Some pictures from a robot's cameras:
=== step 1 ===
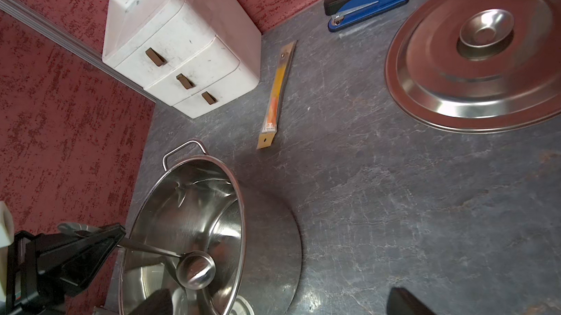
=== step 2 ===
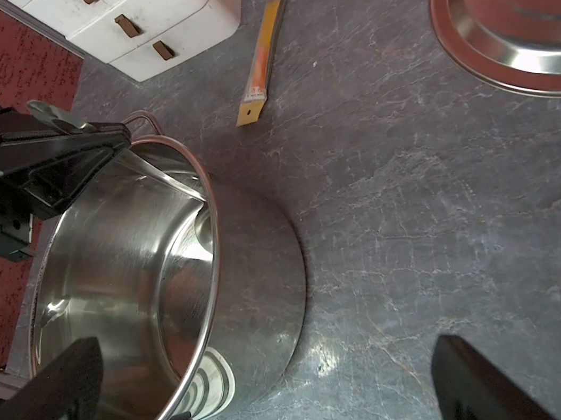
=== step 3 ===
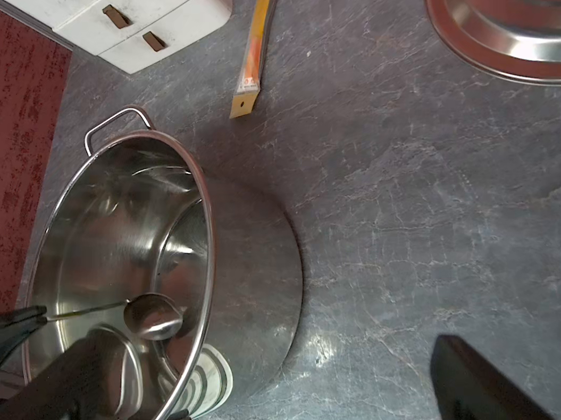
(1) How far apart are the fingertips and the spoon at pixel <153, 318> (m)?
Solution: 0.385 m
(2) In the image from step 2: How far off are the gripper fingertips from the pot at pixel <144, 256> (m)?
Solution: 0.437 m
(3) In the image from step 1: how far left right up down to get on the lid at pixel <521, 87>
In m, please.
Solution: right: 0.309 m / up: 0.047 m
